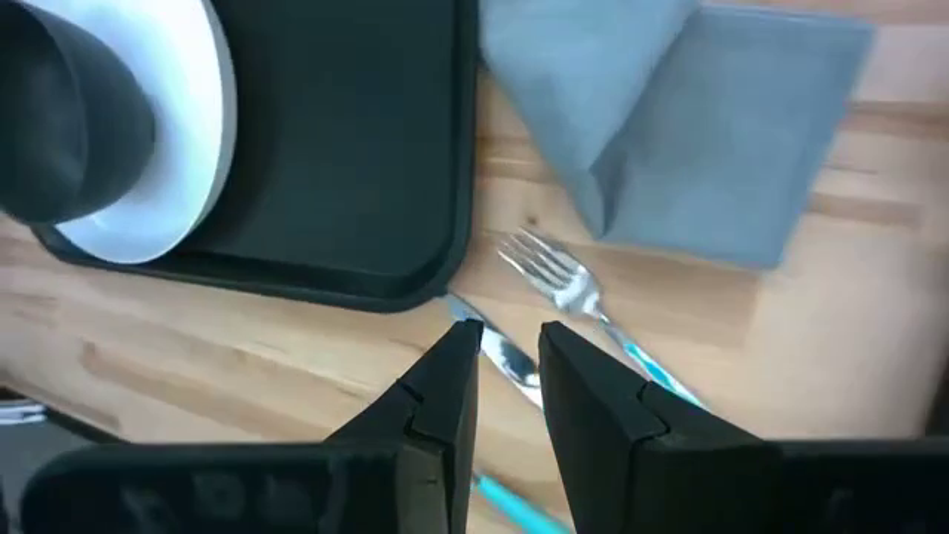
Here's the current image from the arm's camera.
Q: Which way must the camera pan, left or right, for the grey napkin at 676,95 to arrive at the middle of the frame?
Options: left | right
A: right
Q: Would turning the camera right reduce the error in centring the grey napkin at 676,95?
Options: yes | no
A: yes
